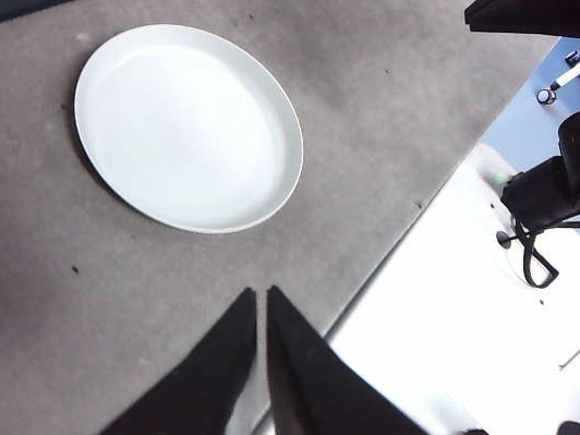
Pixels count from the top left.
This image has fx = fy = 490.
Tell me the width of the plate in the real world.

19.0 cm

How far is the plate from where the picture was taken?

40.7 cm

